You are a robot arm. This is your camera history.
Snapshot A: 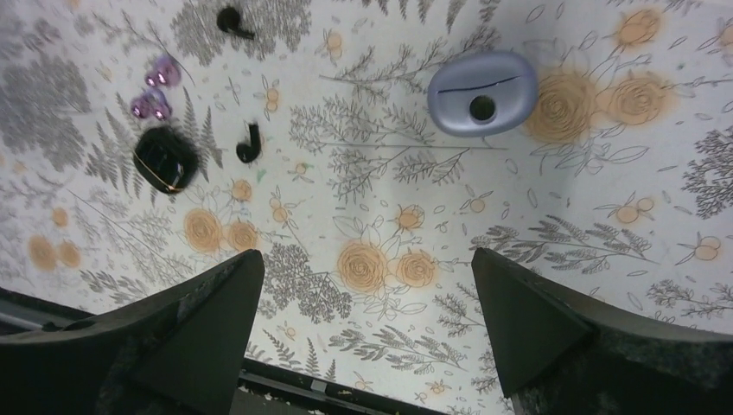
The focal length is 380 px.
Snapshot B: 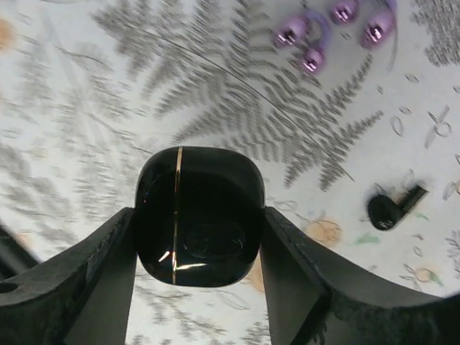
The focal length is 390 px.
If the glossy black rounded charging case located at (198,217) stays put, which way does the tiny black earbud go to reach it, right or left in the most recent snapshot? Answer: left
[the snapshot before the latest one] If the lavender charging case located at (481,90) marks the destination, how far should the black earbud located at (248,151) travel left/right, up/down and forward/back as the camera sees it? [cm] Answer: 16 right, 2 up, 8 back
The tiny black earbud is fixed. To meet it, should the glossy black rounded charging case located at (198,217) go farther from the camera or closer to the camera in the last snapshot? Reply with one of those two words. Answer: farther
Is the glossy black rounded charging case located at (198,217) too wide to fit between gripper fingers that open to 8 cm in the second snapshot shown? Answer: No
